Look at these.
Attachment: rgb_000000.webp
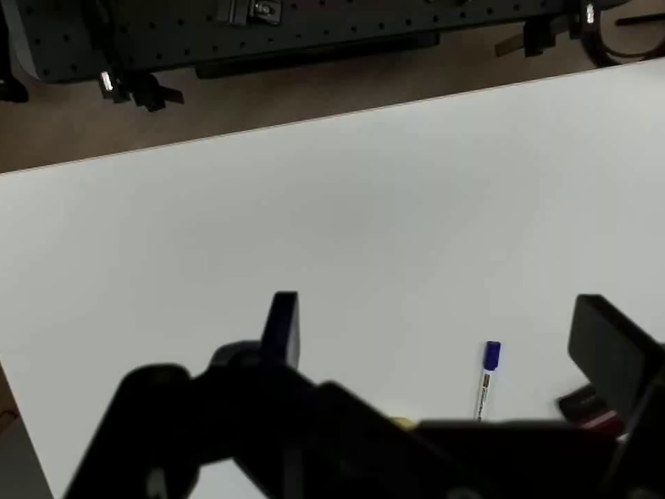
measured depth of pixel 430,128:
0.612 m
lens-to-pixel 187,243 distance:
0.636 m
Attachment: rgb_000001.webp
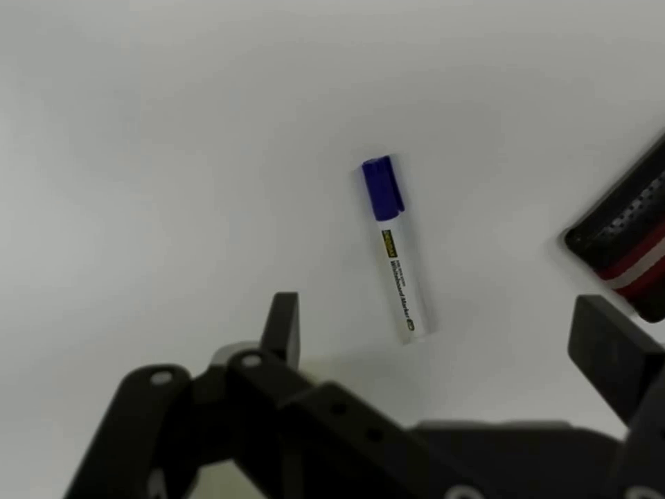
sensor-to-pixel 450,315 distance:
0.359 m
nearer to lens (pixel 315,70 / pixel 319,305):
pixel 315,70
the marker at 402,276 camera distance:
0.335 m
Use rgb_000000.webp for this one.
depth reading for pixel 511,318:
0.685 m
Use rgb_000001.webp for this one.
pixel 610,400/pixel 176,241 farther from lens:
pixel 176,241
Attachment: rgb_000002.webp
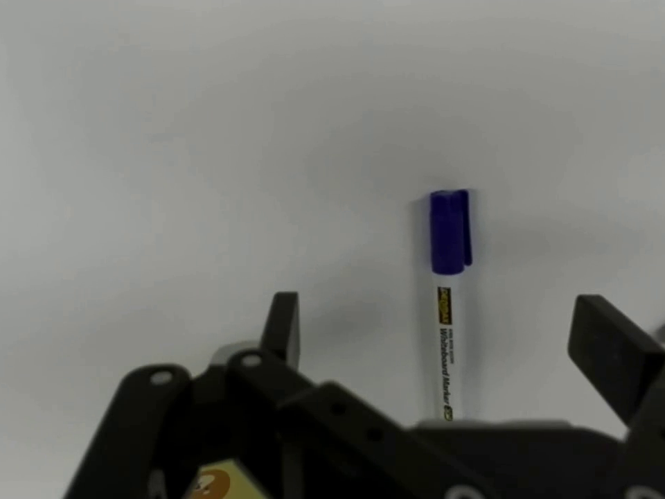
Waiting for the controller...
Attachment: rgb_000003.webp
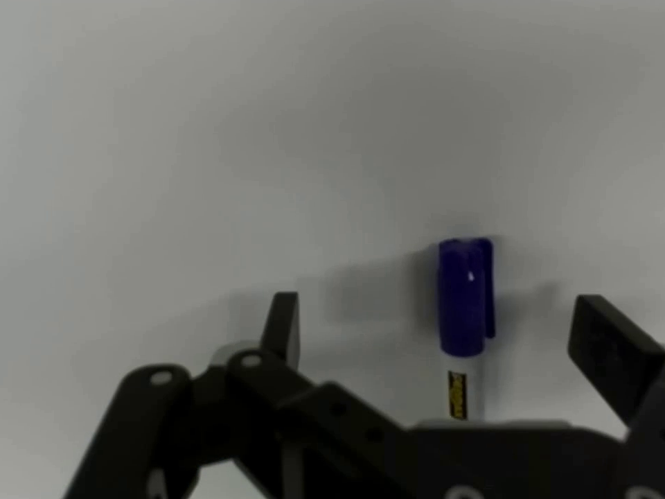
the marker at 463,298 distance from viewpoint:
0.164 m
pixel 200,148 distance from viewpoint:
0.158 m
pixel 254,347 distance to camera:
0.121 m
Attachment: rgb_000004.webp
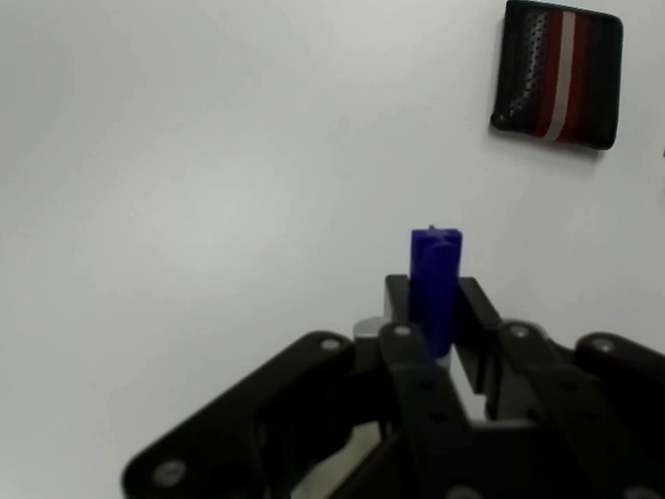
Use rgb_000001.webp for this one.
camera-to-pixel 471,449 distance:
0.090 m
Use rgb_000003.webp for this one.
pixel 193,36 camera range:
0.147 m
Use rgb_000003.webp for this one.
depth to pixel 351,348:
0.185 m
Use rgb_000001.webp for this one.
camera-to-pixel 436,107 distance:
0.311 m
